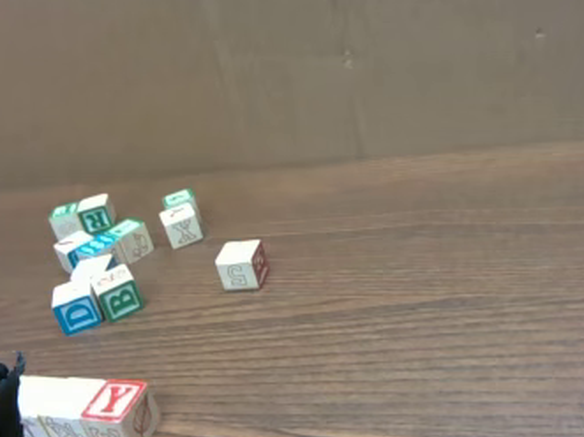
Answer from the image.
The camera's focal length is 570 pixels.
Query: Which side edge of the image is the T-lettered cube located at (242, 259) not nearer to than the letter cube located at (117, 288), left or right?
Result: left
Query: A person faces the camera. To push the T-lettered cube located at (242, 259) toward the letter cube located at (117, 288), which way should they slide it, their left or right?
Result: right
